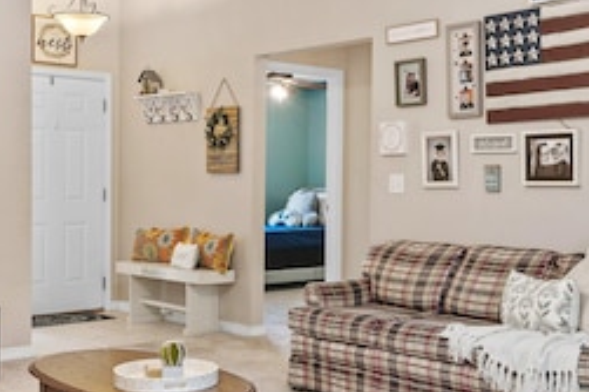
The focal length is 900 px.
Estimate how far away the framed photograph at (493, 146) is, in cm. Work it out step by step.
Opposite edges: (469, 144), (517, 144)
Physical size ≈ 27.4 cm
Size in pixels = 517 − 469 = 48 px
Distance from the camera = focal length × physical size ÷ size in pixels = 900 × 27.4 ÷ 48 = 513.8 cm
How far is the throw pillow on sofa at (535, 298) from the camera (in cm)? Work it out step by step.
Opposite edges: (500, 302), (580, 302)
Physical size ≈ 36.6 cm
Size in pixels = 580 − 500 = 80 px
Distance from the camera = focal length × physical size ÷ size in pixels = 900 × 36.6 ÷ 80 = 411.8 cm
